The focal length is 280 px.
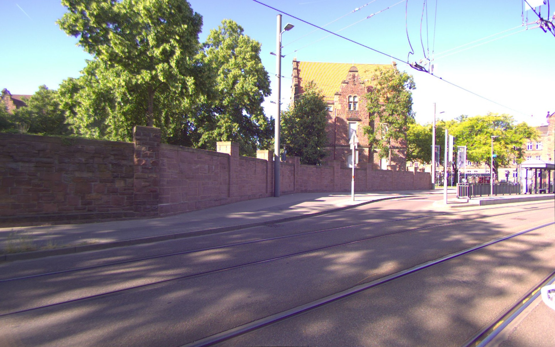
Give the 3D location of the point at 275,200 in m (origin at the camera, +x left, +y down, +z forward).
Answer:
(0.20, 1.18, 14.27)

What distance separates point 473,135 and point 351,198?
43.9 meters

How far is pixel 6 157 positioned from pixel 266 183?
11.3 metres

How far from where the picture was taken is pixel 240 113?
33053 mm

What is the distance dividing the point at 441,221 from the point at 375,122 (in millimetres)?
30134

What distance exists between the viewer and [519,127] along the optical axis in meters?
47.6

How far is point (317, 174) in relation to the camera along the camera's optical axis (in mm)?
23132

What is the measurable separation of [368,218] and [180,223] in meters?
6.45

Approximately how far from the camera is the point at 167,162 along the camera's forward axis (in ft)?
31.1

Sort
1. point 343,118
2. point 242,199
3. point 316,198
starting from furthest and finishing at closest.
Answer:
point 343,118 > point 316,198 > point 242,199

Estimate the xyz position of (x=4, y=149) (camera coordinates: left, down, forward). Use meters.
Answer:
(6.94, -0.63, 7.17)

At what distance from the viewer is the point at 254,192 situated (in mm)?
15266

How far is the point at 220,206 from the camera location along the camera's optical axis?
36.8 ft

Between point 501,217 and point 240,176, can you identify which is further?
point 240,176

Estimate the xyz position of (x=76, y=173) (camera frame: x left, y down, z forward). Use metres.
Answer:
(5.70, -0.04, 7.99)

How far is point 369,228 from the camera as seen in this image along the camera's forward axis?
8.32 m

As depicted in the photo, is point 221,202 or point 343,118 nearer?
point 221,202

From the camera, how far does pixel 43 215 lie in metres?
7.50

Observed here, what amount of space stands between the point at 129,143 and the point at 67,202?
2.26 meters

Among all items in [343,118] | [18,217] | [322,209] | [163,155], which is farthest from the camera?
[343,118]

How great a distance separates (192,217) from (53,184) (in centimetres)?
374

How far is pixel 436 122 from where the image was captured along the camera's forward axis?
58713mm

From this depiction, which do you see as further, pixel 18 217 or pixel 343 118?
pixel 343 118
